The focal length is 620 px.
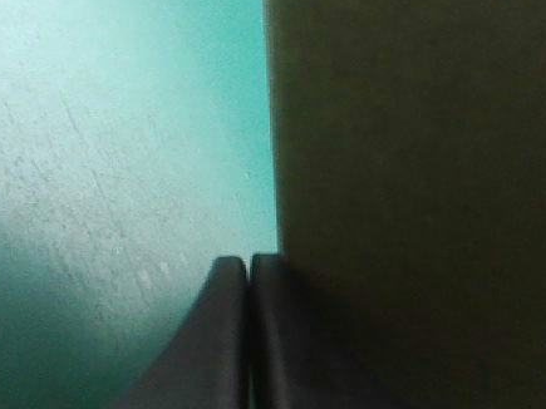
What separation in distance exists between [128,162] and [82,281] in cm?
10.8

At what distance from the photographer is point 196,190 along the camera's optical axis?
516 millimetres

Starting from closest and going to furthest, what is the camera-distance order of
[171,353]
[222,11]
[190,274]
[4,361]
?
[171,353], [4,361], [190,274], [222,11]

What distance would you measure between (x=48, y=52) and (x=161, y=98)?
0.111 meters

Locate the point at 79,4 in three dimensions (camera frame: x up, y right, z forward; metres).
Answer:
(0.163, -0.157, 0.487)

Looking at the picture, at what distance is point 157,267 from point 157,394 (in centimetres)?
37.9

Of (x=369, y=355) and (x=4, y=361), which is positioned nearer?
(x=369, y=355)

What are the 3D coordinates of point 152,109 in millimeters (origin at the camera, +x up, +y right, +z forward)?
(79, -101, 510)

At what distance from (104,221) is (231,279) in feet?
1.103

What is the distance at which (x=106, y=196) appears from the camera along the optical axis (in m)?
0.433

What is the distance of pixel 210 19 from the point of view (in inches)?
25.45

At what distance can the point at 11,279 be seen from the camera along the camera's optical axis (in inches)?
13.90

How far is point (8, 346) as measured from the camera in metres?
0.338

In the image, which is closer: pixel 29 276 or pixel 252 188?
pixel 29 276

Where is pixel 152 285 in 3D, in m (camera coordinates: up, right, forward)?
(-0.056, -0.084, 0.437)

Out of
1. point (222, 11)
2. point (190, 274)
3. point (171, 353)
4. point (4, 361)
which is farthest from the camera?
point (222, 11)

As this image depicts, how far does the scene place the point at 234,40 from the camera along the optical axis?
671 millimetres

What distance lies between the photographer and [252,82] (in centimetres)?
66.7

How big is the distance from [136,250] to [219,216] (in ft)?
0.344

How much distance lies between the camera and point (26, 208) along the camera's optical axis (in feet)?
1.238

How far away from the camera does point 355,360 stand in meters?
0.084

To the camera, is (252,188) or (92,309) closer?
(92,309)
